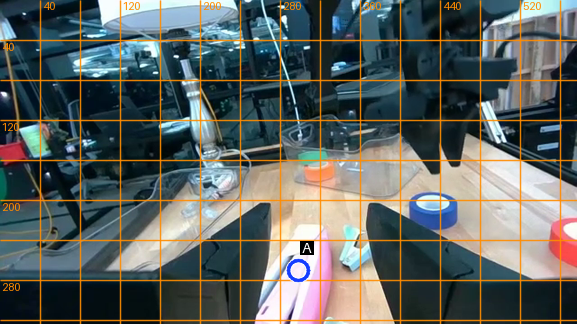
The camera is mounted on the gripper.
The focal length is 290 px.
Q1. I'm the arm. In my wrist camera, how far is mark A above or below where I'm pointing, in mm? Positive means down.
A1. +160

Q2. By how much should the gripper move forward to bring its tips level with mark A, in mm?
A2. 162

